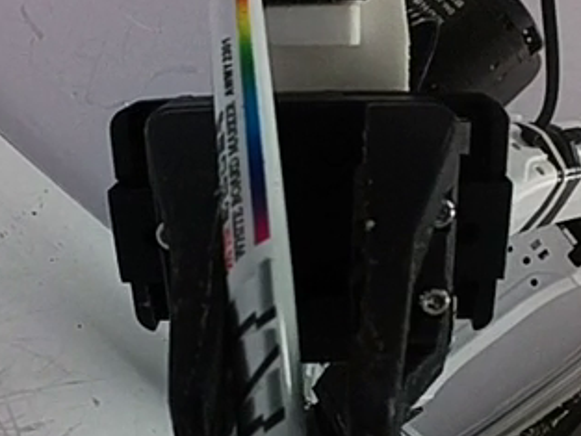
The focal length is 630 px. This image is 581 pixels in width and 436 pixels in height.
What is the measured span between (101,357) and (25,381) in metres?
0.090

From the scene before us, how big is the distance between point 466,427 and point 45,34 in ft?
2.320

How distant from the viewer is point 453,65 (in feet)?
0.686

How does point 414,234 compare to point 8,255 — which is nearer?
point 414,234

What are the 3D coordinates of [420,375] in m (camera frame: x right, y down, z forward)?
(0.030, 0.036, 0.140)

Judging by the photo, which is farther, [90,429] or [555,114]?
[555,114]

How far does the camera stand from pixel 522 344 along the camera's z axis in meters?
0.727

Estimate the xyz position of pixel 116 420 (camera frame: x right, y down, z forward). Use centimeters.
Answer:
(-14.5, 16.5, 48.9)

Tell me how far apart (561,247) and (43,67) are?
55.4 cm

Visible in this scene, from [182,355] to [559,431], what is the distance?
1223 millimetres

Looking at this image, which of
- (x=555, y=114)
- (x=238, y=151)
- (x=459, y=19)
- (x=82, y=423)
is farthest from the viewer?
(x=555, y=114)

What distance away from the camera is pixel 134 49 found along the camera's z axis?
0.642 meters

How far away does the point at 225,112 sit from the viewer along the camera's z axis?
10.8 centimetres

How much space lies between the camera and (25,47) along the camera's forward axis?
0.648 m

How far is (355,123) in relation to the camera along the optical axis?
141mm

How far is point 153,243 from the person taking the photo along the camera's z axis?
0.170m

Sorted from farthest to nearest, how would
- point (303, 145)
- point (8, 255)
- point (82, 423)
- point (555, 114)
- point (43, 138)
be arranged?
1. point (43, 138)
2. point (555, 114)
3. point (8, 255)
4. point (82, 423)
5. point (303, 145)

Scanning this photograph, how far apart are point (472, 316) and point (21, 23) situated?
0.633 metres

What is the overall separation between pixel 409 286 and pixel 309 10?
77mm

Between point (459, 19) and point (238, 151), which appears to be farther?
point (459, 19)

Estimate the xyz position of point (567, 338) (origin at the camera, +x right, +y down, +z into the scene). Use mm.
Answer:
(341, 143, 717)

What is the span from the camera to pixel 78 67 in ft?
2.142

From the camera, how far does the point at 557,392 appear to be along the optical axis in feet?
2.380
